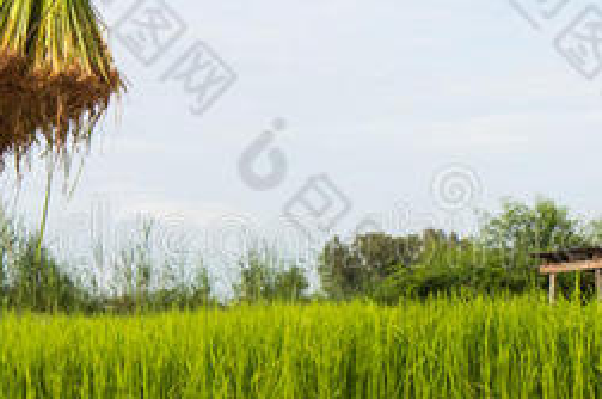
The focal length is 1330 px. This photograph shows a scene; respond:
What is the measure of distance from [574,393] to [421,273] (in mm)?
7695

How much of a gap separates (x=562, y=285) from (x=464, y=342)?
9169 millimetres

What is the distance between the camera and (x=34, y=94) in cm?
445

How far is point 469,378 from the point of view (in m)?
7.37

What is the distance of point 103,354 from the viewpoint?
291 inches

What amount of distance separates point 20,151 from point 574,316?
3990 millimetres

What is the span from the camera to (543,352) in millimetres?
7283

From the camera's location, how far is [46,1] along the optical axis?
14.7 feet

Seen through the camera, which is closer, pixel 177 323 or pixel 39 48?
pixel 39 48

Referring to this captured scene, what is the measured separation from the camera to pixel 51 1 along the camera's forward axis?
4.46 m

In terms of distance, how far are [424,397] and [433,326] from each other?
515mm

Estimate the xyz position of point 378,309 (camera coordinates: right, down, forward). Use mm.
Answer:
(462, 654, 7912)

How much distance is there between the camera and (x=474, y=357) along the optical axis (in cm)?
743

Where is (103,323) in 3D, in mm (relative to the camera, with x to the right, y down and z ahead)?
(-1206, 762, 8193)

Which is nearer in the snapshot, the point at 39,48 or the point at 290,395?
the point at 39,48

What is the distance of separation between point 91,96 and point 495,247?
565 inches

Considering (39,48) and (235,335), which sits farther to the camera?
(235,335)

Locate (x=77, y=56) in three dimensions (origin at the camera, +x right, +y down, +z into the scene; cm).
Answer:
(-73, -47, 438)

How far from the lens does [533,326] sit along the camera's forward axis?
24.6 feet

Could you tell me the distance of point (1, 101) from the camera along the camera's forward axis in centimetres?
450

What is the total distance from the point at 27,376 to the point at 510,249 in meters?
11.9
